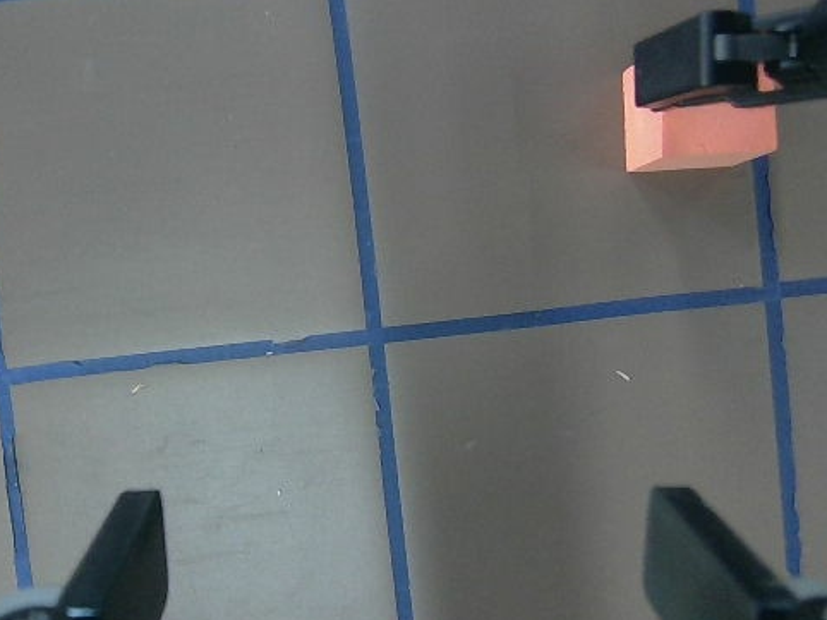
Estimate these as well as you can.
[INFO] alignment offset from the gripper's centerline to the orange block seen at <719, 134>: right: 17.9 centimeters and up: 7.5 centimeters
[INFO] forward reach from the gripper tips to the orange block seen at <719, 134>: 29.0 centimeters
